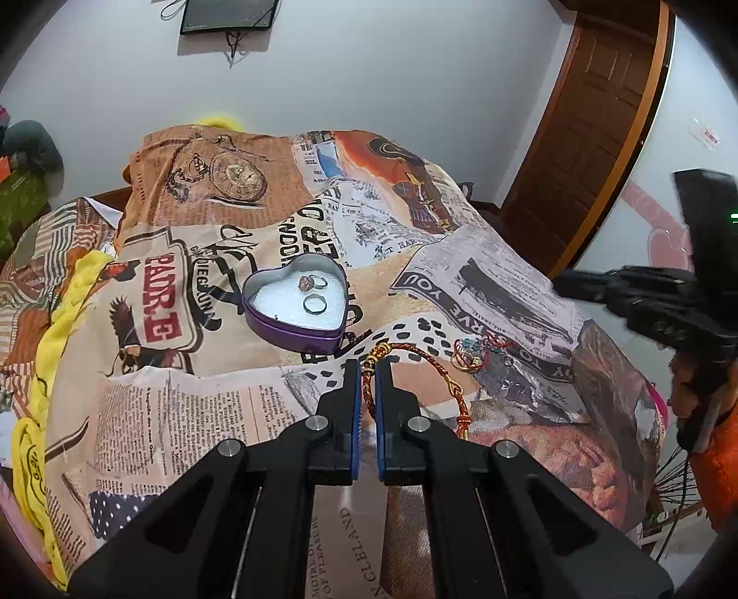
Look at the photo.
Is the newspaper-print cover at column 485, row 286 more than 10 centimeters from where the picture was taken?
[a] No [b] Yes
[b] Yes
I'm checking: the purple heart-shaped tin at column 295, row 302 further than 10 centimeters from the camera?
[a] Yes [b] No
[a] Yes
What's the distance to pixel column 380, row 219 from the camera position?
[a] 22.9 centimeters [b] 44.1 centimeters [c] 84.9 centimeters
[b] 44.1 centimeters
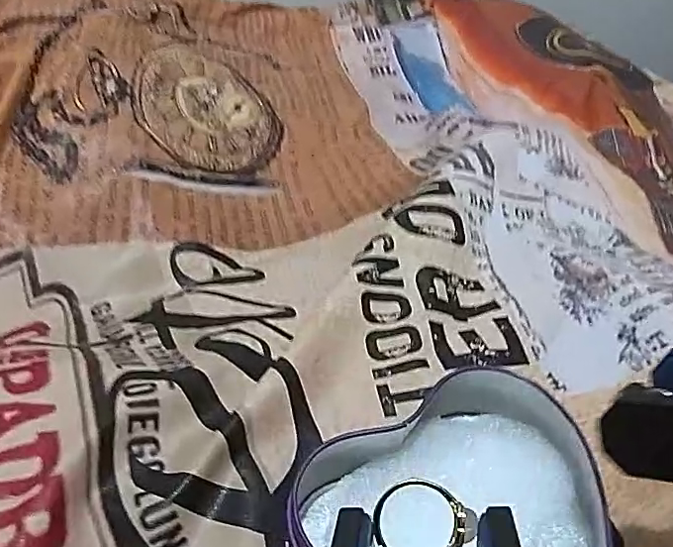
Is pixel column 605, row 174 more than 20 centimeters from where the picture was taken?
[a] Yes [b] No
[a] Yes
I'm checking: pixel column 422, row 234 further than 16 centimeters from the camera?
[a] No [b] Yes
[b] Yes
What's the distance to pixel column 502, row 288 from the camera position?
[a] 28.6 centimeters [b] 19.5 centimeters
[a] 28.6 centimeters
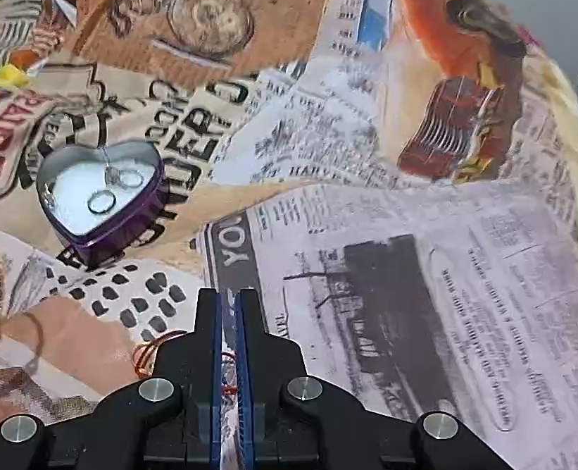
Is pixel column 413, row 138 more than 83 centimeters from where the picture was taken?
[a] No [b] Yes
[a] No
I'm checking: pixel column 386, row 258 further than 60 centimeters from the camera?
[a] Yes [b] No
[b] No
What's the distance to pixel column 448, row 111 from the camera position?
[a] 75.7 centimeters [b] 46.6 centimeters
[b] 46.6 centimeters
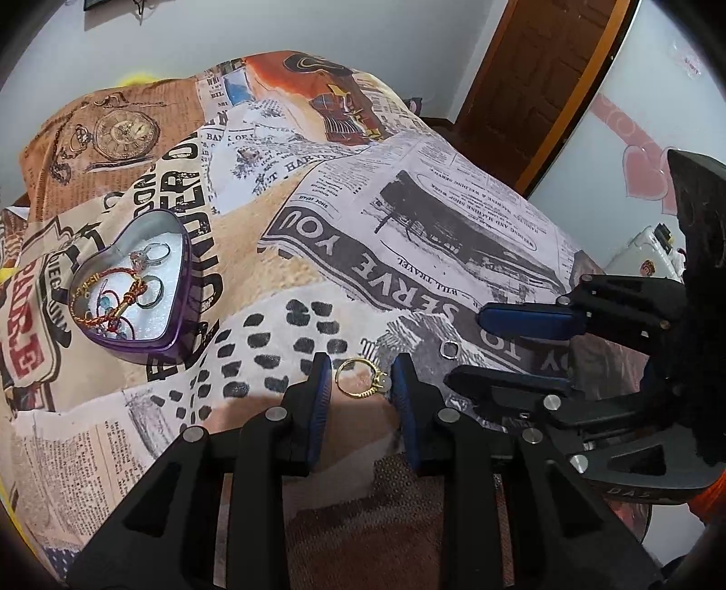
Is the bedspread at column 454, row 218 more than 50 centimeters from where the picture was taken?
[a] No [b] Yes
[a] No
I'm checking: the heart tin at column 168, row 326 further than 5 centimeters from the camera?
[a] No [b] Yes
[b] Yes
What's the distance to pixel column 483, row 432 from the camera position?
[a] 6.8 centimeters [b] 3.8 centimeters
[a] 6.8 centimeters
